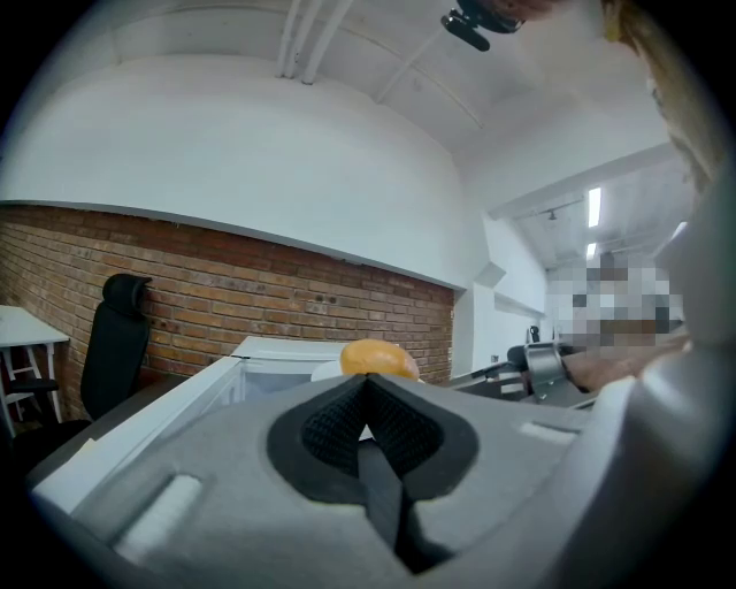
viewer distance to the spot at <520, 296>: 2.02 meters
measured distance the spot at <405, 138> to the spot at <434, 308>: 1.50 meters
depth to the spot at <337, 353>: 0.45 meters
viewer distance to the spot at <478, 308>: 1.28 meters
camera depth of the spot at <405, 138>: 1.22 meters
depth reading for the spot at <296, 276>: 0.83 meters
